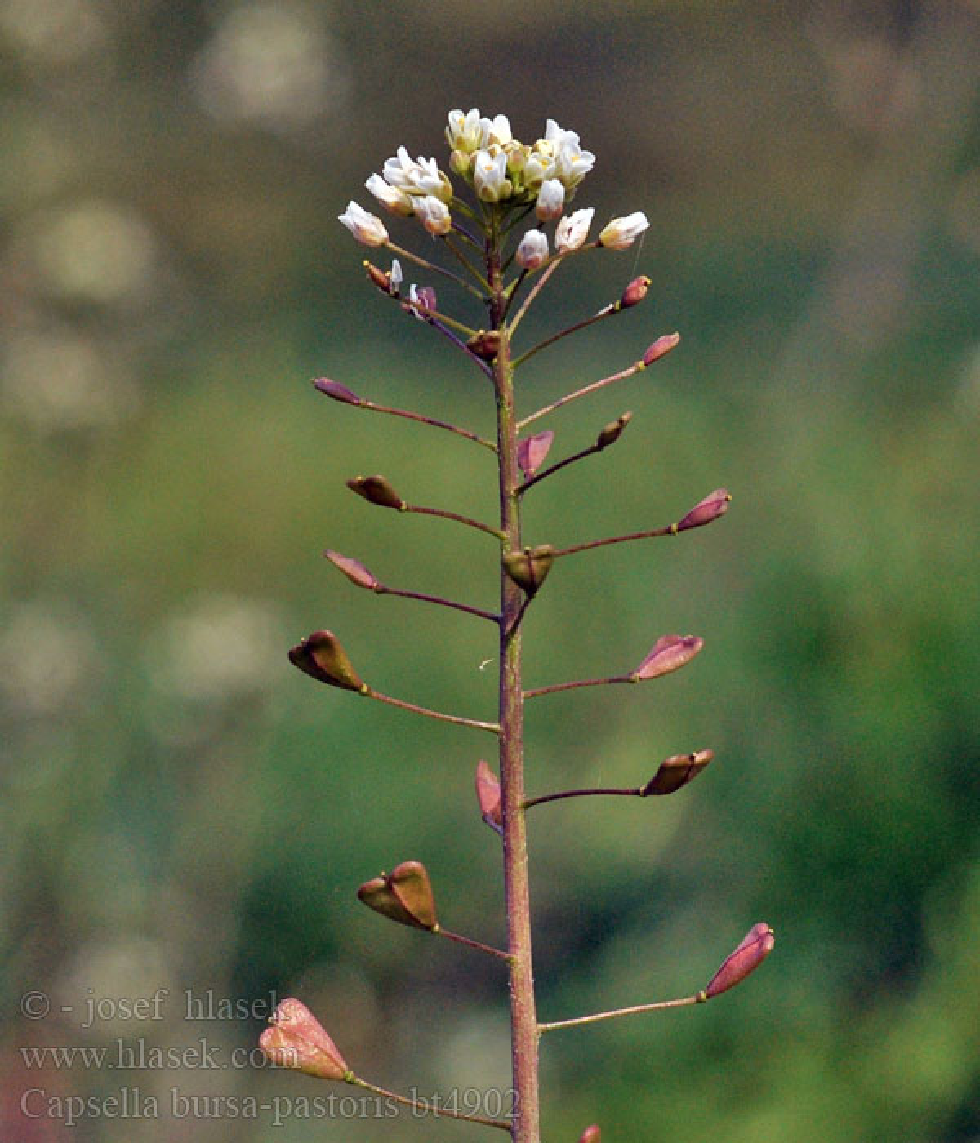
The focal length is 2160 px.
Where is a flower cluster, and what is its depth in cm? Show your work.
Position in the image: (492, 186)
Edge pixels: (365, 183), (645, 216)
Size in the image = sqrt((645 - 365)^2 + (216 - 183)^2) = 282 px
Actual size ≈ 1.9 cm
Depth = focal length * actual size / size in the image = 2160 * 1.9 / 282 = 14.6 cm
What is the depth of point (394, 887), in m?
0.134
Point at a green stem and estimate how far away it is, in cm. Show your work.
Position in the image: (427, 1104)
Edge pixels: (347, 1081), (510, 1129)
Size in the image = sqrt((510 - 347)^2 + (1129 - 1081)^2) = 170 px
Actual size ≈ 1.1 cm
Depth = focal length * actual size / size in the image = 2160 * 1.1 / 170 = 14.0 cm
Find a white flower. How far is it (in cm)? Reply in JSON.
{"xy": [417, 175], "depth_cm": 14.6}
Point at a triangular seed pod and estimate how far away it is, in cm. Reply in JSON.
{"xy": [301, 1042], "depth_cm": 14.3}
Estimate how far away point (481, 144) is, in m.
0.151
